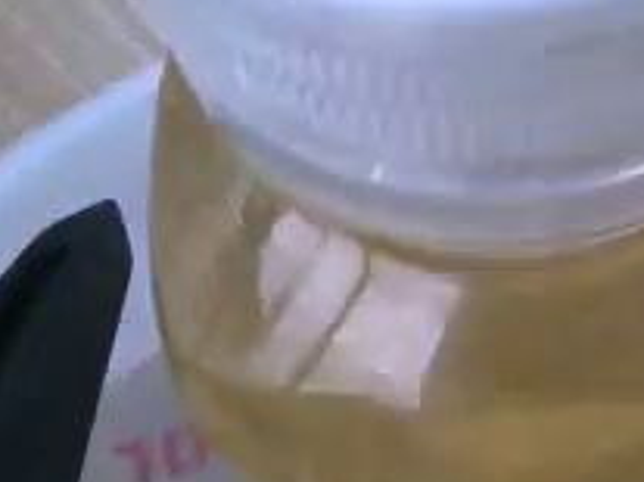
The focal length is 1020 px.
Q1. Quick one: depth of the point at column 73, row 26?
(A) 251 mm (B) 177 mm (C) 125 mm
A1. (A)

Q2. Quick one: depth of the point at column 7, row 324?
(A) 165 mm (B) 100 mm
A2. (B)

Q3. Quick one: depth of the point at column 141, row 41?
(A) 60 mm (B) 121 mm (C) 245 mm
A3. (C)

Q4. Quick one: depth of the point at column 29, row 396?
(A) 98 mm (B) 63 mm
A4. (A)

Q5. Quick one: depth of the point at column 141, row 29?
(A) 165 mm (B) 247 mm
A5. (B)

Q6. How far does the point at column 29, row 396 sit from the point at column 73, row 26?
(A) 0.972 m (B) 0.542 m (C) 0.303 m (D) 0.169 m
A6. (D)

